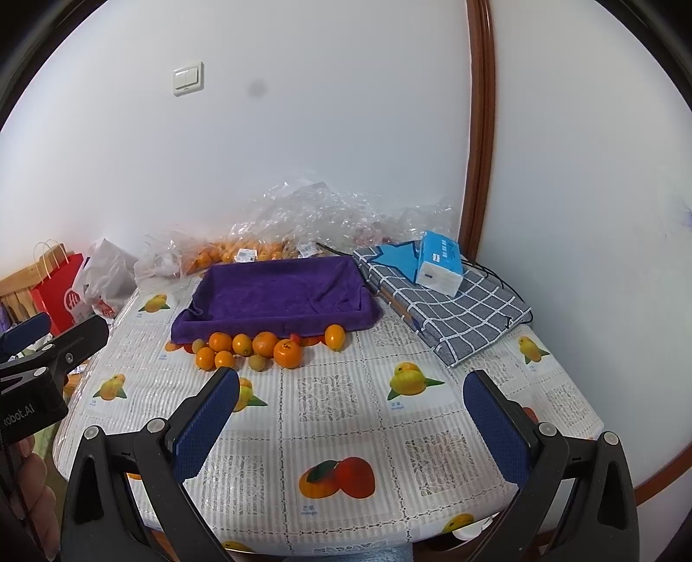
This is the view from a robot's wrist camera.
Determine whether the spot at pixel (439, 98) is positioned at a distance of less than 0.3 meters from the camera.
Nope.
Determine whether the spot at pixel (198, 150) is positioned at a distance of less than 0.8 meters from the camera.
Yep.
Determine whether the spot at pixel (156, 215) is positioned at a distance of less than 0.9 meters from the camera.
Yep.
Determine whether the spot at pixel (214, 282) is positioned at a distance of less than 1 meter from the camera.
Yep.
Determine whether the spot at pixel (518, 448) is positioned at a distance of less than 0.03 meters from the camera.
Nope.
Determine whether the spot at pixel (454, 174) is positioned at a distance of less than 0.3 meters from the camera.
Nope.
